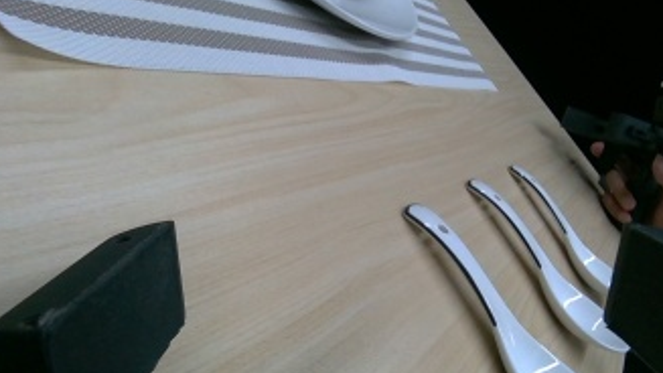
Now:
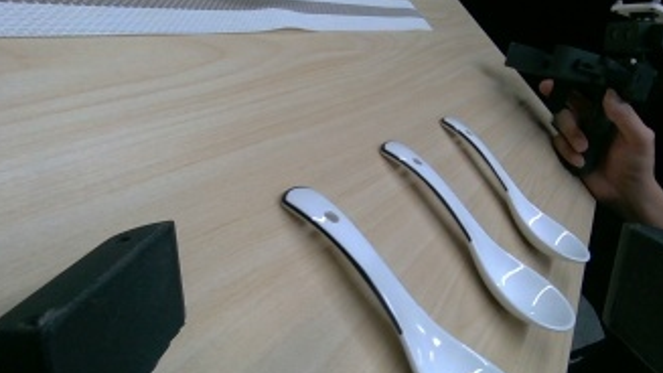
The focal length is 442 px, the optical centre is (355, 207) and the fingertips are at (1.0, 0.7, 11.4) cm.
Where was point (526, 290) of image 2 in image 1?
[585, 315]
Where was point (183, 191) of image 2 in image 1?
[339, 196]
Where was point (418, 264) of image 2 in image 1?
[501, 278]
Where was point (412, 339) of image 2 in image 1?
[503, 331]
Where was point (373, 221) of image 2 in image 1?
[468, 238]
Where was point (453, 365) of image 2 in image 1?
[532, 358]
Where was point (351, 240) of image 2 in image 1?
[457, 247]
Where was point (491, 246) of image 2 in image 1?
[555, 275]
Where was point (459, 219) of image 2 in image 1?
[531, 248]
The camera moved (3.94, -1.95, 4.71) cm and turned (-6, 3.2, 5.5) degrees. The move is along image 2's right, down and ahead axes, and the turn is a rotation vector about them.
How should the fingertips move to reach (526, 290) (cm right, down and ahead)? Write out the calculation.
In image 1: (585, 315)
Lens distortion: small
Without the rotation = (585, 315) rotated by (6, -3.2, -5.5) degrees = (558, 245)
Parallax in y = 245 - 290 = -45 px
Pixels from centre = 245 - 207 = 38 px
Depth = (focal length * move down - pixels from centre * move ahead) / parallax = (442 * (-1.95) - 38 * 4.71) / (-45) = (-861.9 - 178.98) / (-45) = -1040.88 / (-45) = 23.1 cm
Right of the camera = (x - centre x) * depth / focal length = (526 - 355) * 23.1 / 442 = 8.9 cm
Down from the camera = (y - centre y) * depth / focal length = (290 - 207) * 23.1 / 442 = 4.3 cm
Offset = (right, down, depth) - fingertips = (8.9, 4.3, 23.1) - (1.0, 0.7, 11.4) = (7.9, 3.6, 11.7) cm
Between the fingers? no
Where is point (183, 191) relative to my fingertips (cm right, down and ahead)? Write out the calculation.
In image 1: (339, 196)
Lens distortion: small
Without the rotation = (339, 196) rotated by (6, -3.2, -5.5) degrees = (311, 152)
Parallax in x = 311 - 183 = 128 px
Pixels from centre = 311 - 355 = -44 px
Depth = (focal length * move right - pixels from centre * move ahead) / parallax = (442 * 3.94 - (-44) * 4.71) / 128 = (1741.48 - (-207.24)) / 128 = 1948.72 / 128 = 15.2 cm
Right of the camera = (x - centre x) * depth / focal length = (183 - 355) * 15.2 / 442 = -5.9 cm
Down from the camera = (y - centre y) * depth / focal length = (191 - 207) * 15.2 / 442 = -0.6 cm
Offset = (right, down, depth) - fingertips = (-5.9, -0.6, 15.2) - (1.0, 0.7, 11.4) = (-6.9, -1.3, 3.8) cm
Between the fingers? no
